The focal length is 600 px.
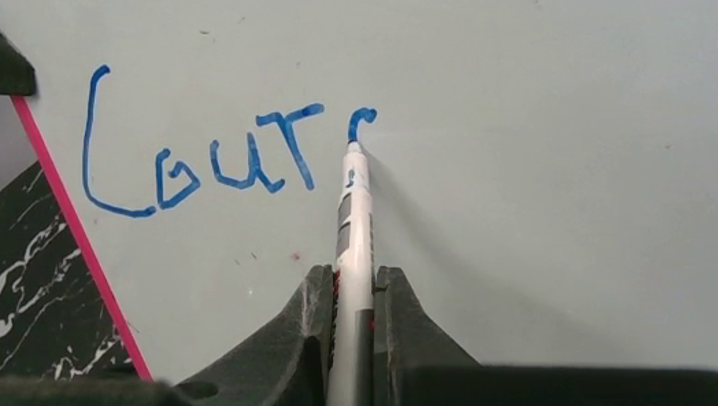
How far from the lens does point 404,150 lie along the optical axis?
190 mm

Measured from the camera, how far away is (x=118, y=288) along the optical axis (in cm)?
26.4

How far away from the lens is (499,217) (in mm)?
187

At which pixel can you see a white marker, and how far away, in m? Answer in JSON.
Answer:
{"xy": [352, 244], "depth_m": 0.149}

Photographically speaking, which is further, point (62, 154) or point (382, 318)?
point (62, 154)

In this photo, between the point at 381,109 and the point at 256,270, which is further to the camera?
the point at 256,270

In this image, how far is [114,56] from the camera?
21.6 cm

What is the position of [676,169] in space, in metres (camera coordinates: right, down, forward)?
(0.089, -0.009, 0.162)

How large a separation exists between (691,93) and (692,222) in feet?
0.124

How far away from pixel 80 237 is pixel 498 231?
7.05 inches

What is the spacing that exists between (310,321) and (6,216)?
0.558 metres

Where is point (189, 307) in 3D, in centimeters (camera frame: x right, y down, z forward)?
(-7.1, 4.4, 25.3)

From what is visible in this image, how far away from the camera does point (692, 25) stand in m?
0.147

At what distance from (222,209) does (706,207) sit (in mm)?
162

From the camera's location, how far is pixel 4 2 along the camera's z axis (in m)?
0.223

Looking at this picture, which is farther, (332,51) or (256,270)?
(256,270)

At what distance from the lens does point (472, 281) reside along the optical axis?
7.86 inches

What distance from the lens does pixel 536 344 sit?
0.659ft
